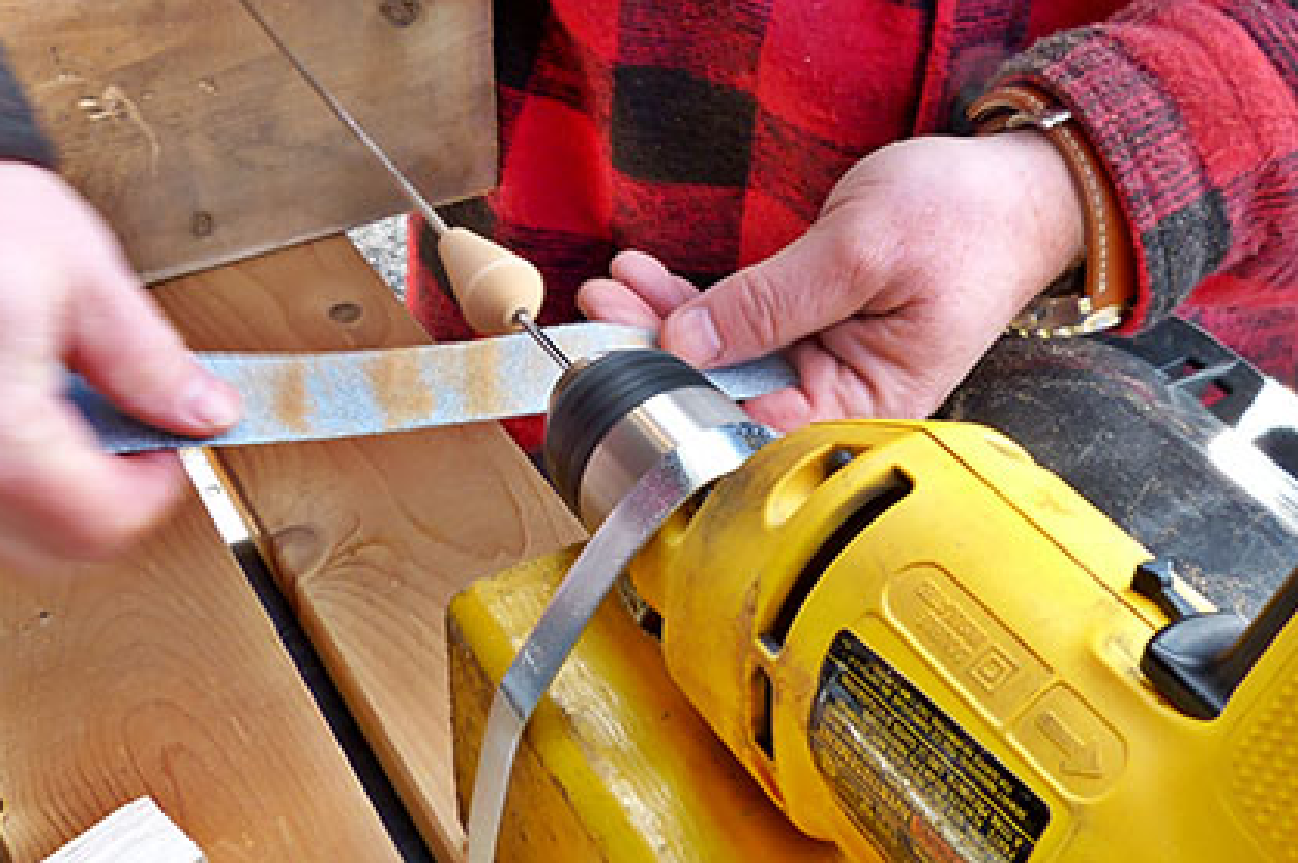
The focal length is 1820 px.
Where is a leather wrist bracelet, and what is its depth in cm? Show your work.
Pixel: (1100, 218)
Edges: (1026, 85), (1100, 330)
Apparent span = √((1100 − 1026)² + (330 − 85)²) = 256 px
True span ≈ 7.5 cm
Distance = focal length × true span / apparent span = 1820 × 7.5 / 256 = 53.3 cm
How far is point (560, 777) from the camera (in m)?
0.402
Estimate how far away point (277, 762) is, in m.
0.461
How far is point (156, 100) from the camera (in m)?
0.584
